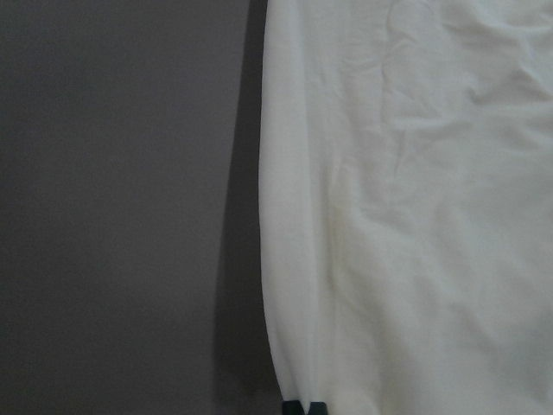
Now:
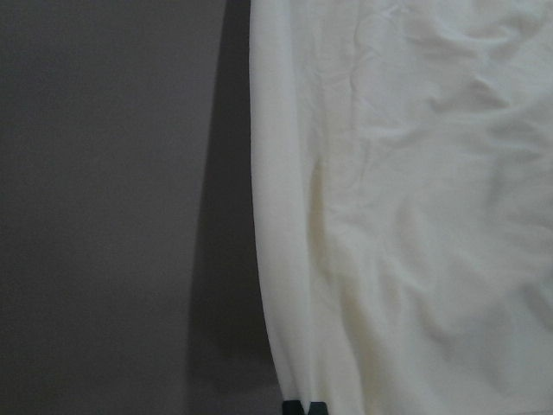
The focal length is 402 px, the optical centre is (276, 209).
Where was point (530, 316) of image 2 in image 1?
out of view
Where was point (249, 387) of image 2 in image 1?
out of view
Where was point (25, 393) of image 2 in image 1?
out of view
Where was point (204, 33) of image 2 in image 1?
[246, 24]
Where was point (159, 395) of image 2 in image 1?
out of view
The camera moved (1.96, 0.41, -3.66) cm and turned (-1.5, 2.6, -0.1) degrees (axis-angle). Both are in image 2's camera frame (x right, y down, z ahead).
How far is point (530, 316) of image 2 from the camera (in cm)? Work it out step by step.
Match in image 1: out of view, so can't triangulate
Estimated depth ≈ 26.0 cm
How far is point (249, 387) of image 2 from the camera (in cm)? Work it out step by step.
Match in image 1: out of view, so can't triangulate
Estimated depth ≈ 22.1 cm
